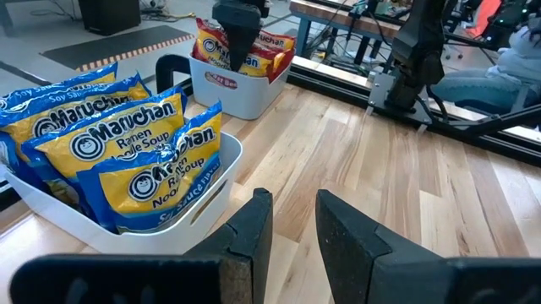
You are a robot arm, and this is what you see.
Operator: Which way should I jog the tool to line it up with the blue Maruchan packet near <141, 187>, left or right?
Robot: Left
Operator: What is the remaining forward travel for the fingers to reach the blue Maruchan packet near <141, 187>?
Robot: 0.080m
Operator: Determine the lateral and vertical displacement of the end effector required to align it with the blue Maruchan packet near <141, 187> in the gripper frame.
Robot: 0.104m to the left / 0.034m down
